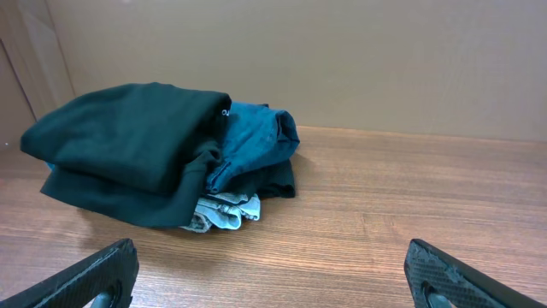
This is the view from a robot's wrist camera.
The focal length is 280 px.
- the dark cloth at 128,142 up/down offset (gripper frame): Down 43mm.
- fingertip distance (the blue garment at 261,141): 274mm.
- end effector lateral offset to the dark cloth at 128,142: Left 151mm.
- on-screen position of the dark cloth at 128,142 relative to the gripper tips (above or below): Above.
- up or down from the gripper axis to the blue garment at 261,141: Down.
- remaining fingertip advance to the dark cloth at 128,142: 193mm.
